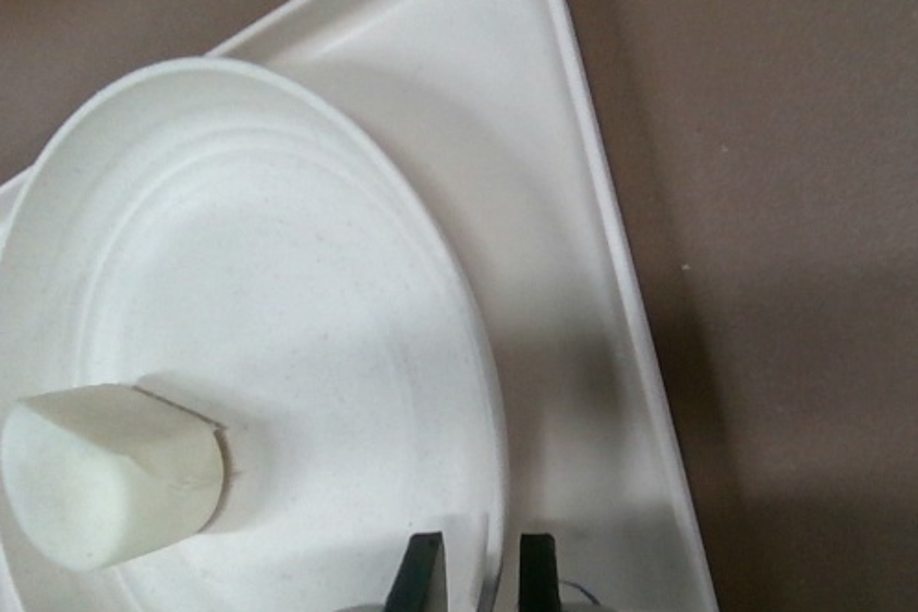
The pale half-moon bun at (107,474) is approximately 6 cm in width.
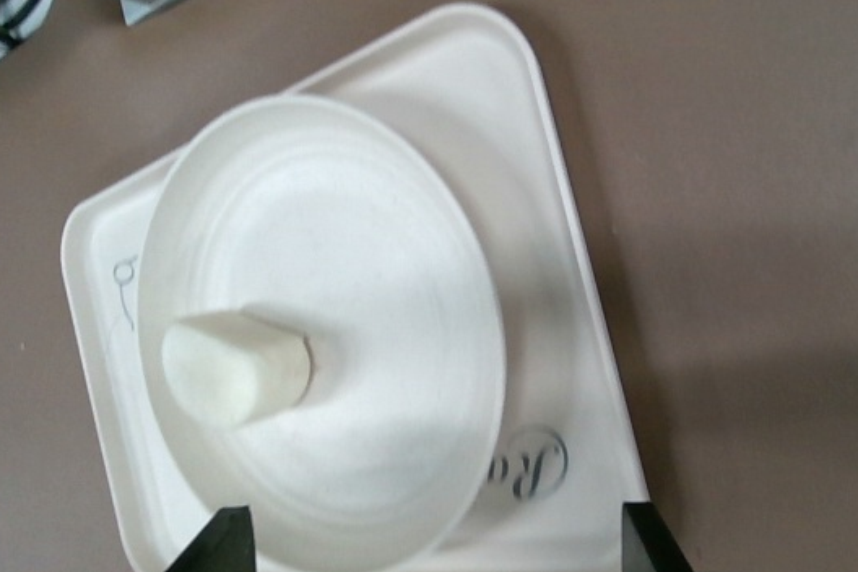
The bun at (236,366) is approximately 6 cm in width.
